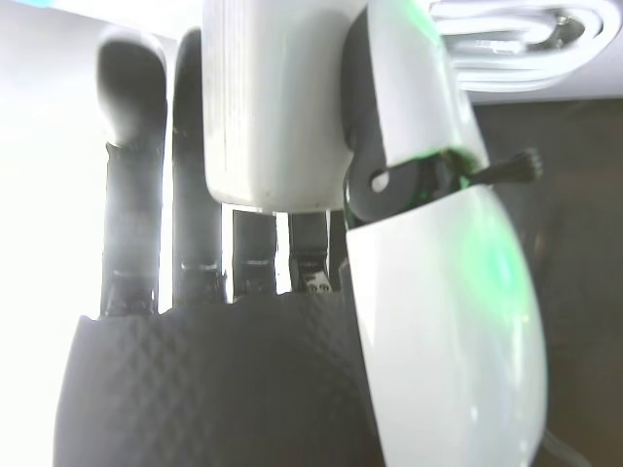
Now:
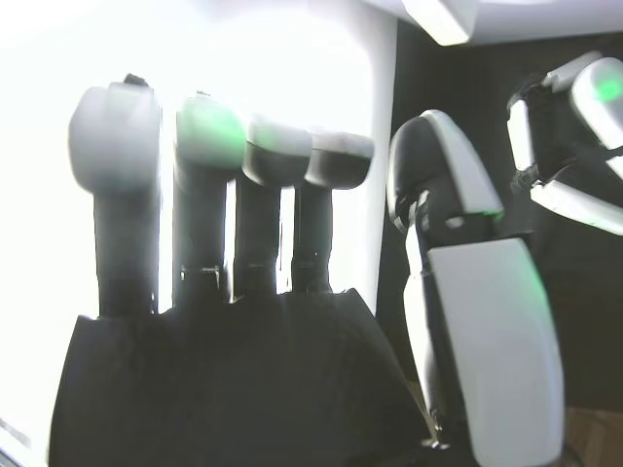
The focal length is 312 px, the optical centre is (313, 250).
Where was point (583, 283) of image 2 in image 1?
[572, 375]
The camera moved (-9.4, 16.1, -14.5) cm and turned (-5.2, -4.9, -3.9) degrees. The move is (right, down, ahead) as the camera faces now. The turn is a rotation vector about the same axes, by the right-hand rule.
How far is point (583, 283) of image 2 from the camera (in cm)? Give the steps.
Match in image 1: (572, 375)
Lens distortion: too large to triangulate
Depth by eye ~ 72.8 cm
